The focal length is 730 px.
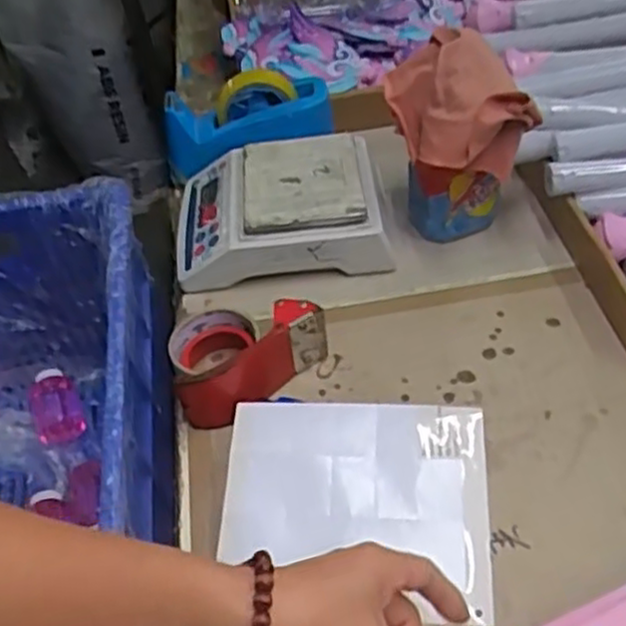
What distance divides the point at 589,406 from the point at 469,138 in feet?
0.869

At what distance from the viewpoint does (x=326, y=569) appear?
376 millimetres

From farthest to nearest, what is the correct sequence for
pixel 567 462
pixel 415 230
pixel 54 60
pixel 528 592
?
1. pixel 54 60
2. pixel 415 230
3. pixel 567 462
4. pixel 528 592

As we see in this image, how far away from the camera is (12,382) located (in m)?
0.948

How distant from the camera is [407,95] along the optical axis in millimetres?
696

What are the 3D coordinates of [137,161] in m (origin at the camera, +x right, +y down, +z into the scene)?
(-0.489, -0.420, 2.038)

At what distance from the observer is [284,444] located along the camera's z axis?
2.021 ft

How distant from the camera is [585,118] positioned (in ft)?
2.494

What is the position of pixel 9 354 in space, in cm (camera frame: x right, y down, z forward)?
(-37.3, 5.1, 90.6)

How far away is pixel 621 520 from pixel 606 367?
0.153 meters

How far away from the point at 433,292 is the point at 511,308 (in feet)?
0.268

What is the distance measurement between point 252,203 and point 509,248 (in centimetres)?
28.4

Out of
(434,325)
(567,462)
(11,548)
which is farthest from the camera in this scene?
(434,325)

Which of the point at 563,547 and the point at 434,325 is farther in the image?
the point at 434,325

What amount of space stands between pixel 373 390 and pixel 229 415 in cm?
13.3

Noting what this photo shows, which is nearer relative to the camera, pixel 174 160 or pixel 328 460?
pixel 328 460

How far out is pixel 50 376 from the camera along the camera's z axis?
914 mm

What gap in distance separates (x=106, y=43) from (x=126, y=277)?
127.4 centimetres

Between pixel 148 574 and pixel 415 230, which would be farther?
pixel 415 230

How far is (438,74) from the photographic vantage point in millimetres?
660

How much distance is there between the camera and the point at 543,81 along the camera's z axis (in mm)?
817

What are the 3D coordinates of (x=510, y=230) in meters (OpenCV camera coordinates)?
(0.222, -0.092, 0.816)

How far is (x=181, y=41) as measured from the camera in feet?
3.949
